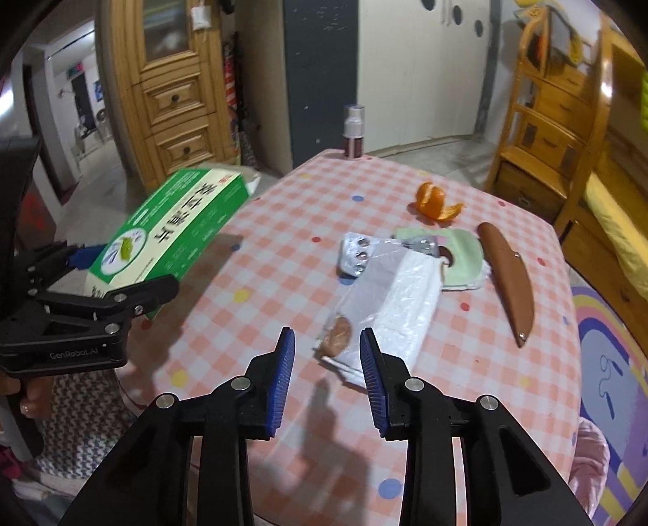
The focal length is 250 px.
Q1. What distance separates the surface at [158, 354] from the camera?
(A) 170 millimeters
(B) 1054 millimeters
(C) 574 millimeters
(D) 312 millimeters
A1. (A)

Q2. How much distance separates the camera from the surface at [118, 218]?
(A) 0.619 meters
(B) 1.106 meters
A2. (B)

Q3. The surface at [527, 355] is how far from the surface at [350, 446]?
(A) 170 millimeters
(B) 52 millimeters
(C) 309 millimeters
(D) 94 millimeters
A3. (A)

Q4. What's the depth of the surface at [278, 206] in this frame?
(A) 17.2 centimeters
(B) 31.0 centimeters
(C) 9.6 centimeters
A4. (B)

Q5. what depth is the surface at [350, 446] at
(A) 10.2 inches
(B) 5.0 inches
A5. (B)

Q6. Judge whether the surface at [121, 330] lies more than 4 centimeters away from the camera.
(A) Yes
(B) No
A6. (A)

